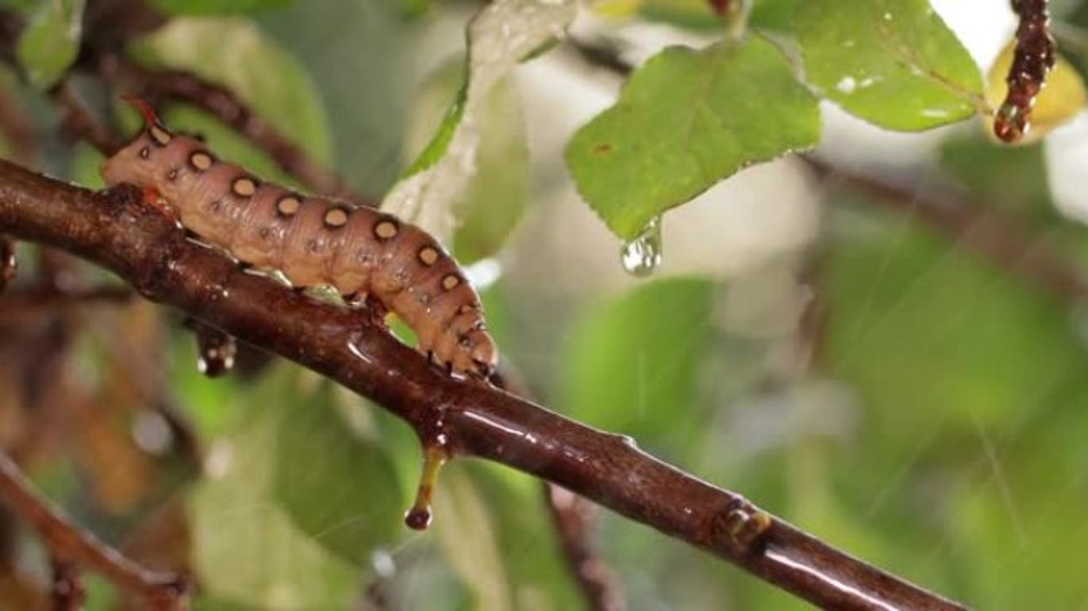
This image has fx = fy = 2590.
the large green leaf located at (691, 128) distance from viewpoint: 39.7 centimetres
